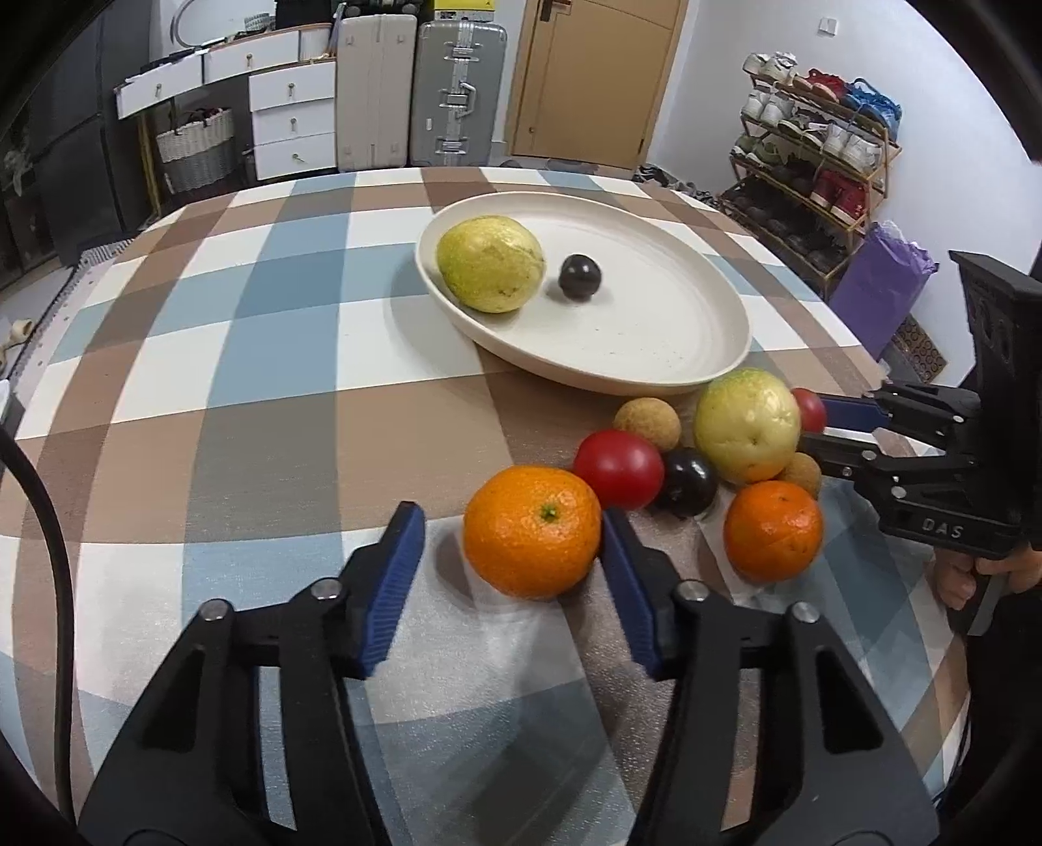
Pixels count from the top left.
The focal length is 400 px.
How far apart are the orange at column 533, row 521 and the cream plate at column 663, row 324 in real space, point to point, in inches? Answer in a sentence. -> The cream plate at column 663, row 324 lies at a distance from the orange at column 533, row 521 of about 6.6in.
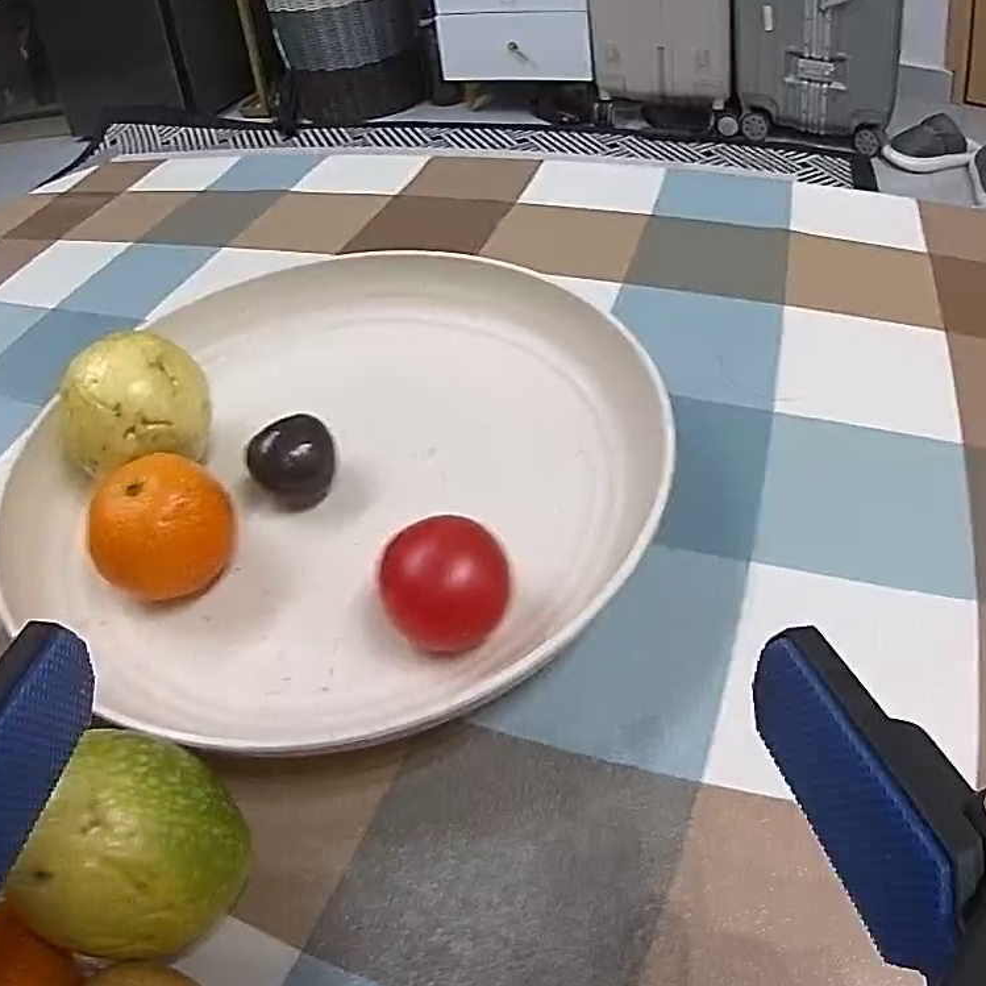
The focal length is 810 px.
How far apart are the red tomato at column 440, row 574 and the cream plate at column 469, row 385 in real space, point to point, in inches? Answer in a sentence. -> The cream plate at column 469, row 385 lies at a distance from the red tomato at column 440, row 574 of about 4.0in.
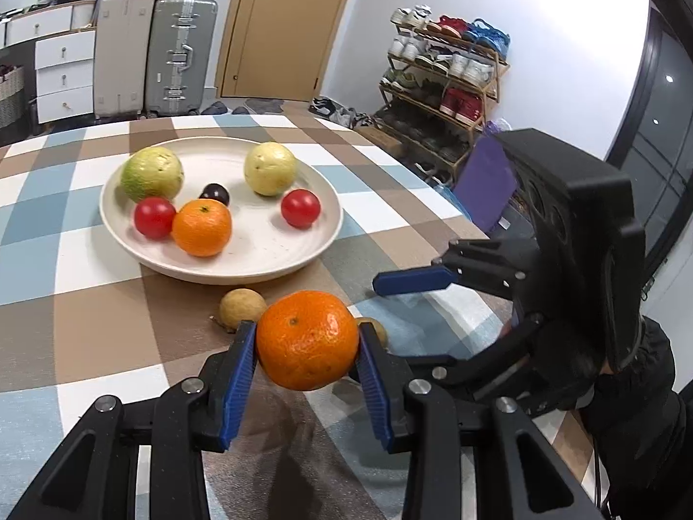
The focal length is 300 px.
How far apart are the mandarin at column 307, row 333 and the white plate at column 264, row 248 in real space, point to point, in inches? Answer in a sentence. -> The white plate at column 264, row 248 lies at a distance from the mandarin at column 307, row 333 of about 5.0in.
